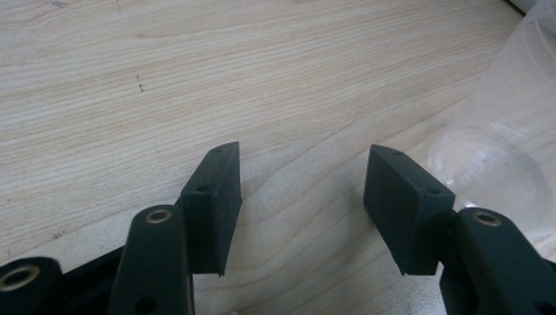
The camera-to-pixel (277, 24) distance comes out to 16.1 cm.
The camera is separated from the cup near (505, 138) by 12.5 cm.
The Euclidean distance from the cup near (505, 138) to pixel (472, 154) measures 1.9 cm.
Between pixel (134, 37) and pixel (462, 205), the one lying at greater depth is pixel (134, 37).
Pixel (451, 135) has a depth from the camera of 12.6 cm.
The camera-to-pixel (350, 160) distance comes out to 11.9 cm.
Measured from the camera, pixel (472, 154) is 12.2 cm away.
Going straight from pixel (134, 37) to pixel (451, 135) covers 16.8 cm.
